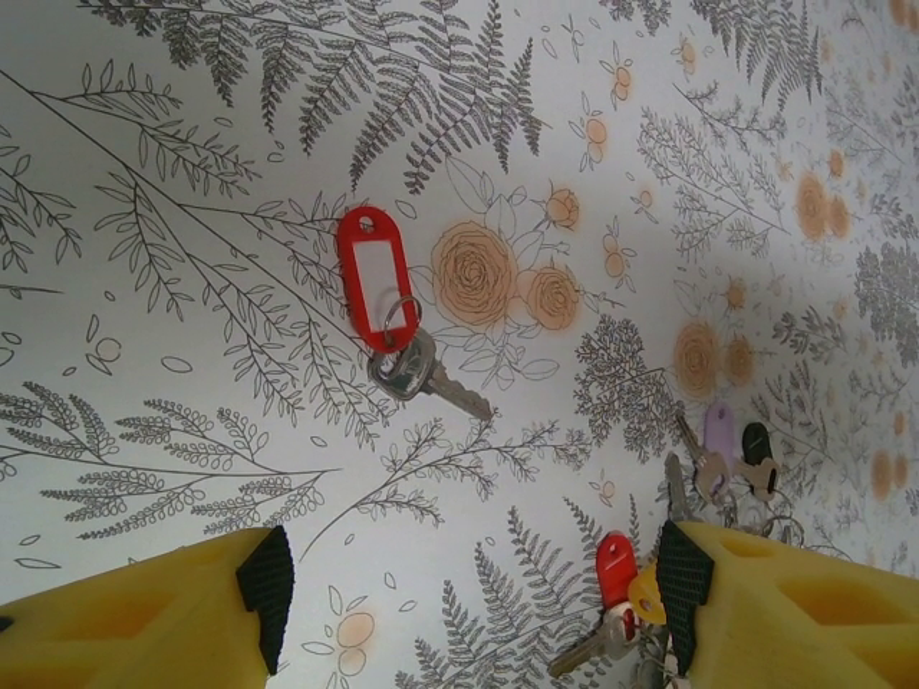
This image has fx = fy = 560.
Prompt: Which direction, left or right, aligns the end effector with the loose red-tagged key at [376, 287]?
1) right
2) left
Response: 2

Prompt: Given the gripper's current pointing direction, how far ahead of the fingertips is the loose red-tagged key at [376, 287]?
1) 10.6 centimeters
2) 5.2 centimeters
Response: 1

